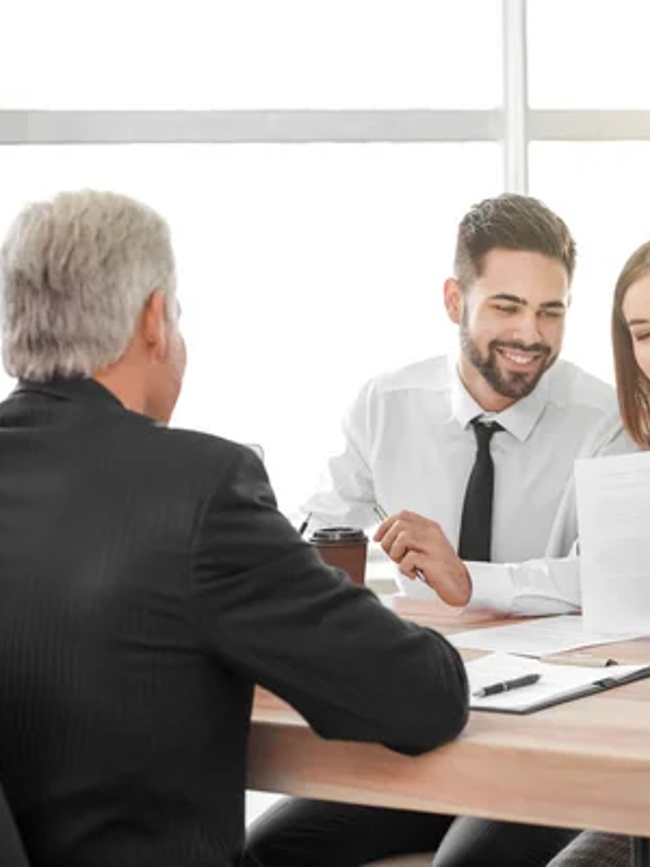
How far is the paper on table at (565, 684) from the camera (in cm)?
390.5
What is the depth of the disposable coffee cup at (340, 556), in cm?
431.3
